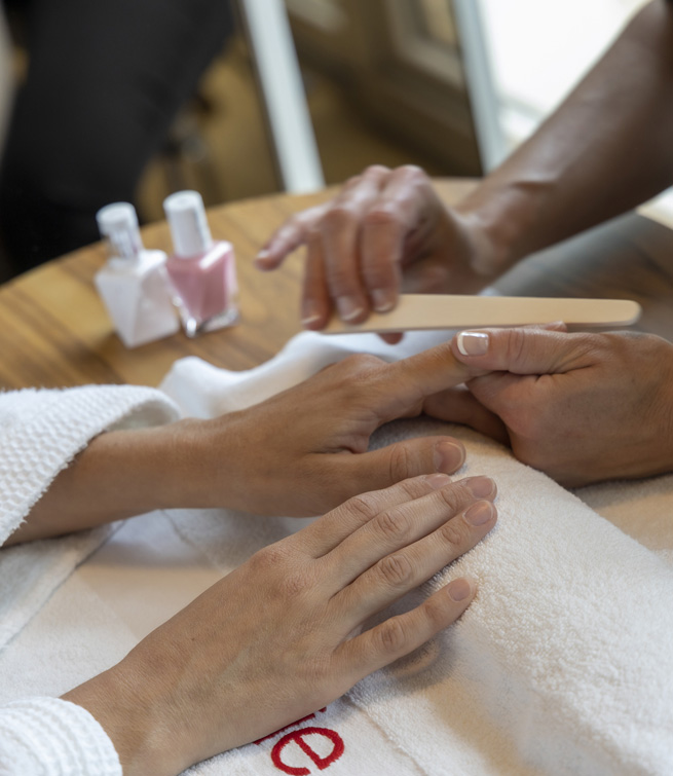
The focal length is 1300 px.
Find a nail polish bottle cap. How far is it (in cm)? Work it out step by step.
Pixel: (187, 223)
Edge pixels: (180, 191), (195, 255)
Size in pixels = √((195 - 180)² + (255 - 191)²) = 66 px
Physical size ≈ 3.5 cm
Depth = focal length · physical size / size in pixels = 1300 · 3.5 / 66 = 68.9 cm
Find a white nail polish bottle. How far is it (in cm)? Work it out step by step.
Pixel: (134, 280)
Edge pixels: (113, 204), (150, 341)
Size in pixels = √((150 - 113)² + (341 - 204)²) = 142 px
Physical size ≈ 7.8 cm
Depth = focal length · physical size / size in pixels = 1300 · 7.8 / 142 = 71.4 cm
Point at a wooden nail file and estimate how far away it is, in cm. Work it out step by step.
Pixel: (489, 312)
Edge pixels: (329, 322), (640, 309)
Size in pixels = √((640 - 329)² + (322 - 309)²) = 311 px
Physical size ≈ 14.3 cm
Depth = focal length · physical size / size in pixels = 1300 · 14.3 / 311 = 59.8 cm
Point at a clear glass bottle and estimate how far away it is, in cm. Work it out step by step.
Pixel: (199, 267)
Edge pixels: (182, 191), (214, 330)
Size in pixels = √((214 - 182)² + (330 - 191)²) = 143 px
Physical size ≈ 7.8 cm
Depth = focal length · physical size / size in pixels = 1300 · 7.8 / 143 = 70.9 cm
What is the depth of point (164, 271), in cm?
71.8
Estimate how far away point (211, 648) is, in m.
0.524
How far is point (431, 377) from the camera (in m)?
0.571
